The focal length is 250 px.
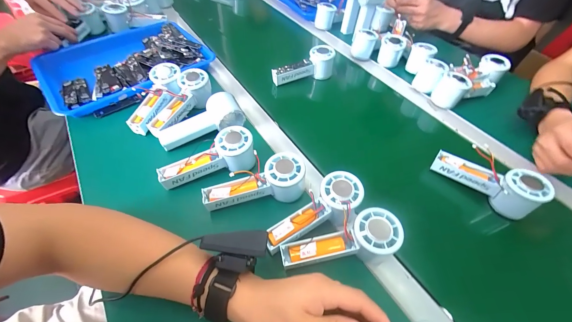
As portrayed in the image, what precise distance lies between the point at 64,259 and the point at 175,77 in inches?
13.66

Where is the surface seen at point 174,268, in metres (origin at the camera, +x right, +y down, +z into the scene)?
(-0.117, 0.113, 0.267)

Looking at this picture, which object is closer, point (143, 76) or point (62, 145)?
point (143, 76)

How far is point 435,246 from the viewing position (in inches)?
27.88

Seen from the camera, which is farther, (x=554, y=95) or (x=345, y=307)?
(x=554, y=95)

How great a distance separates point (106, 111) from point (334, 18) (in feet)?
2.188

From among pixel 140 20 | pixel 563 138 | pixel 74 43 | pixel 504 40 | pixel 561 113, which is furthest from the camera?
pixel 504 40

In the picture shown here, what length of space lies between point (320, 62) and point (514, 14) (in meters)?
0.690

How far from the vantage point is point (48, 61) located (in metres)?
0.553

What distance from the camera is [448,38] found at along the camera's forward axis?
800mm

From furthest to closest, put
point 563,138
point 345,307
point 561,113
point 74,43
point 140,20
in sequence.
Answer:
1. point 140,20
2. point 74,43
3. point 561,113
4. point 563,138
5. point 345,307

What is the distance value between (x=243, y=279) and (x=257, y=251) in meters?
0.033

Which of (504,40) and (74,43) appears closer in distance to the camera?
(74,43)

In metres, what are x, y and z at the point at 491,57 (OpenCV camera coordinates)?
(0.489, -0.246, 0.601)

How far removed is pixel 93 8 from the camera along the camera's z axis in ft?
2.159

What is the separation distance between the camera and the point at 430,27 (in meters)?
0.758

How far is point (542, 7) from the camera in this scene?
736 mm

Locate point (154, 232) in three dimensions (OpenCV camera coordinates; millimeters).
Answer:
(-157, 85, 304)

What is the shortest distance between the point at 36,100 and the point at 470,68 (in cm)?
116.9

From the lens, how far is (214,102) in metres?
0.462

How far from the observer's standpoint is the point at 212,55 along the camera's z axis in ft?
1.916

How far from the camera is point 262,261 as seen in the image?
1.121ft

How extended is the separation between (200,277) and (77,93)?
499 millimetres
